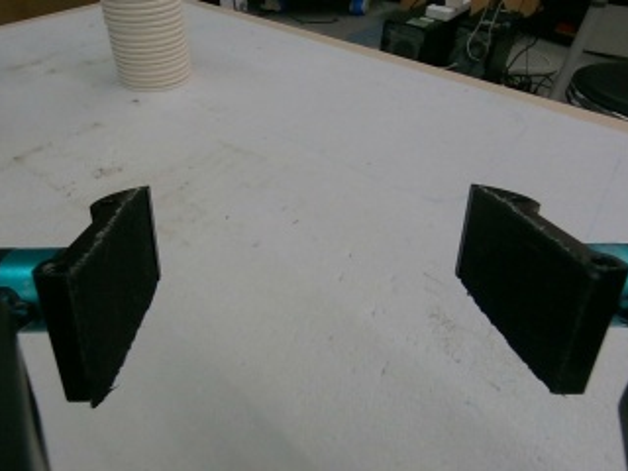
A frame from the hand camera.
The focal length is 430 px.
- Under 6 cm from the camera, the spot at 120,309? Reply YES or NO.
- NO.
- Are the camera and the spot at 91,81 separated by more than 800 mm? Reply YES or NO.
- NO.
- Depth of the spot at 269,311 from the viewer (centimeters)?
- That's 22.0 cm.
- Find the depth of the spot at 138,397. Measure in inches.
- The camera is 7.1 in from the spot at 138,397.
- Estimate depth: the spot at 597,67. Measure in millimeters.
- 1076 mm.
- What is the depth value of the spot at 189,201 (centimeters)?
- 28.0 cm, roughly.
